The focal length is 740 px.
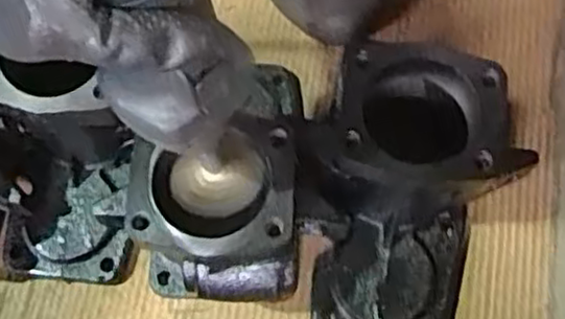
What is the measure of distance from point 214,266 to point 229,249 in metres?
0.02

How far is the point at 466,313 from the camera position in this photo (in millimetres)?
553

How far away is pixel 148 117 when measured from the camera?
34.8 centimetres

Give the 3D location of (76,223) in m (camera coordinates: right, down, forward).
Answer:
(-0.154, 0.048, 0.554)

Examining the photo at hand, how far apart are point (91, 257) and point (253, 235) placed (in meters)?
0.17

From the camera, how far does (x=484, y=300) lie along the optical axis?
55.5 cm

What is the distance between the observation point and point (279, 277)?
463 mm

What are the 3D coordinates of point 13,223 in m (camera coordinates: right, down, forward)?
(-0.203, 0.048, 0.555)

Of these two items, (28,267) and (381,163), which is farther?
(28,267)

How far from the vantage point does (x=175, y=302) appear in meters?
0.56

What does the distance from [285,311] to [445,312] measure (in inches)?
4.51

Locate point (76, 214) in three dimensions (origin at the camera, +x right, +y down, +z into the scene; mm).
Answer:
(-155, 41, 555)

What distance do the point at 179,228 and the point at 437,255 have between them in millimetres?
206

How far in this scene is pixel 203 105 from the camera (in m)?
0.35

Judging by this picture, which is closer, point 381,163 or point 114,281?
point 381,163

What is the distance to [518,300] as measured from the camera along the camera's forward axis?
0.55 m

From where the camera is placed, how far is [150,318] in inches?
21.70

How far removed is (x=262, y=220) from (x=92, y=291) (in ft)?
0.60

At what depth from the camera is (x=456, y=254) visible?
0.56m

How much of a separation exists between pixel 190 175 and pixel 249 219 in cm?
4.5

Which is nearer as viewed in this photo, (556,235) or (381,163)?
(381,163)
